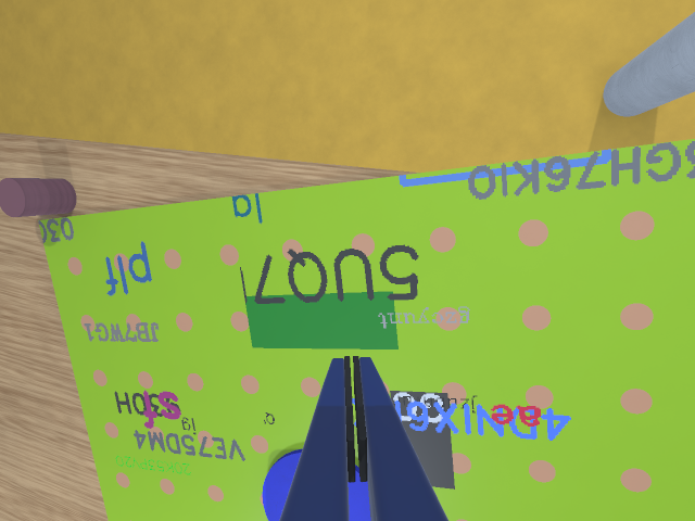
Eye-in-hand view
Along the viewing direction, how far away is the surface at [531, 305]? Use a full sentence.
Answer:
The camera's distance to the surface at [531, 305] comes out to 208 mm.
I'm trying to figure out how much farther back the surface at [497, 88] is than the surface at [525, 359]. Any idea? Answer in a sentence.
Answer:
In this image, the surface at [497, 88] is behind the surface at [525, 359] by roughly 580 mm.
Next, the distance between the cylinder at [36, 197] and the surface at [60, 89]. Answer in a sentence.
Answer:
The vector from the cylinder at [36, 197] to the surface at [60, 89] has a length of 1127 mm.
